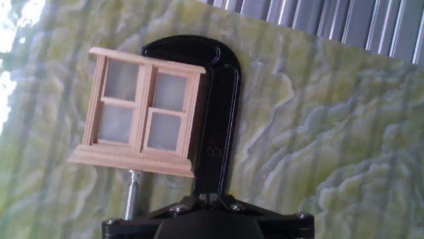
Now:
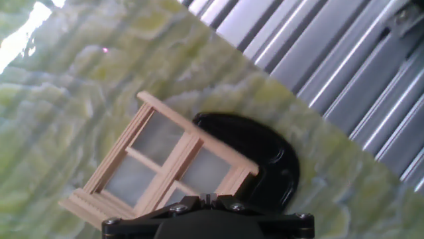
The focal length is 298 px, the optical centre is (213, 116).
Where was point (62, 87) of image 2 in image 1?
[30, 76]
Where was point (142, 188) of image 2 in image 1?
[129, 125]
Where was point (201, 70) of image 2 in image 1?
[131, 16]
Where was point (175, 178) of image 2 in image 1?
[148, 106]
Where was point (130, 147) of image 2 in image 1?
[103, 96]
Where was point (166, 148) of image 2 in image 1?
[132, 86]
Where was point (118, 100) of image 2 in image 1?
[78, 67]
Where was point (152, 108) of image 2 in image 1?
[106, 57]
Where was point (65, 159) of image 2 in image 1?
[59, 130]
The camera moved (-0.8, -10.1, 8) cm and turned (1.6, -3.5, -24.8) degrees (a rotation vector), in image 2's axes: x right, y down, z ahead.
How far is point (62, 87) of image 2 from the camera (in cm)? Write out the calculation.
In image 1: (30, 76)
Lens distortion: small
With the camera's turn undone = (30, 76) rotated by (-1.6, 3.5, 24.8) degrees = (85, 19)
Disparity in y = 19 - 87 = -68 px
Pixels from centre = 19 - 116 = -97 px
Depth = (focal length · move down - pixels from centre · move ahead) / disparity = (298 · (-10.1) - (-97) · 8) / (-68) = (-3009.8 - (-776)) / (-68) = -2233.8 / (-68) = 32.9 cm
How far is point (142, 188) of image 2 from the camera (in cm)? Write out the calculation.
In image 1: (129, 125)
Lens distortion: small
With the camera's turn undone = (129, 125) rotated by (-1.6, 3.5, 24.8) degrees = (150, 101)
Disparity in y = 101 - 188 = -87 px
Pixels from centre = 101 - 116 = -15 px
Depth = (focal length · move down - pixels from centre · move ahead) / disparity = (298 · (-10.1) - (-15) · 8) / (-87) = (-3009.8 - (-120)) / (-87) = -2889.8 / (-87) = 33.2 cm
